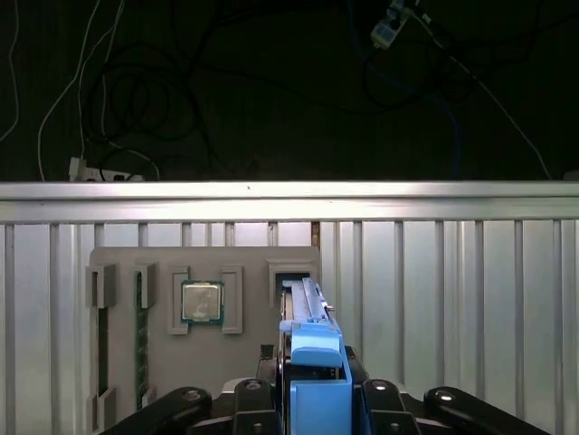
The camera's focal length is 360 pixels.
70 mm wide hole, the processor chip at pixel x=200, y=301 pass or not
(yes/no)
yes
Camera-to-memory stick at pixel x=140, y=335 range? A rough figure will do. Reply in plain English.
The memory stick at pixel x=140, y=335 appears at a camera distance of 304 mm.
Which is the far one, the grey holder plate at pixel x=253, y=349 or the disk at pixel x=304, y=313? Reply in plain English.
Depth comparison of the grey holder plate at pixel x=253, y=349 and the disk at pixel x=304, y=313: the farther is the grey holder plate.
